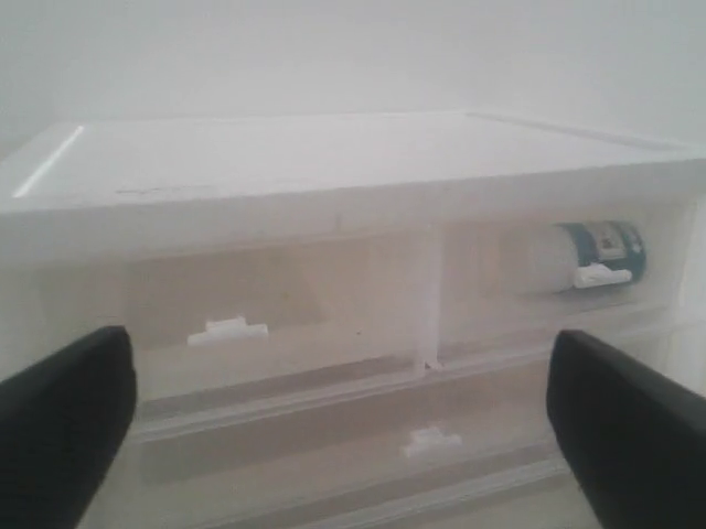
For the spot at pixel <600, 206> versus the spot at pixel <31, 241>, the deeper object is the spot at pixel <600, 206>.
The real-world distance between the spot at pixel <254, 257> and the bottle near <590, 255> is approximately 182 mm.
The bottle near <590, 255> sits 292 mm from the camera.
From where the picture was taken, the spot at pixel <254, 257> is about 218 mm away.
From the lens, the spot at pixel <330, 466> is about 263 mm away.
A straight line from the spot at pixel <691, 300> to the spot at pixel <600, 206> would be 99 mm long.
